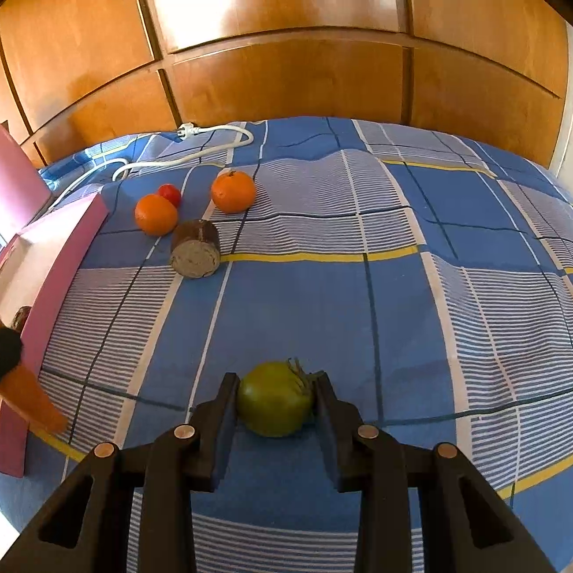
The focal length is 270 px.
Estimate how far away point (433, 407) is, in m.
0.106
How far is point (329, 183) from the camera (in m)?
0.220
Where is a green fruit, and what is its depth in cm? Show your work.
Location: (273, 405)
Edge pixels: (236, 394), (313, 401)
Span in pixels = sqrt((313 - 236)^2 + (401 - 394)^2) = 77 px
Physical span: about 3.0 cm
Distance from the camera = focal length * physical span / span in pixels = 270 * 3.0 / 77 = 10.5 cm
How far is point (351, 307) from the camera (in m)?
0.147
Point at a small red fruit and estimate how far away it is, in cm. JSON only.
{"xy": [169, 193], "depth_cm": 21.9}
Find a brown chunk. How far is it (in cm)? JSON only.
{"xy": [194, 254], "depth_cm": 16.2}
